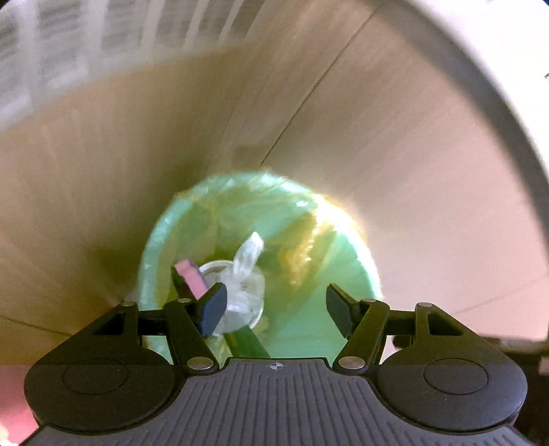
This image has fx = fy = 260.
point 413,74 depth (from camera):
8 in
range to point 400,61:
8 in
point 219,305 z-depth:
5 in
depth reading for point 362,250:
13 in
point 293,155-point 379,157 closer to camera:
point 379,157
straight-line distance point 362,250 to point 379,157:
5 in
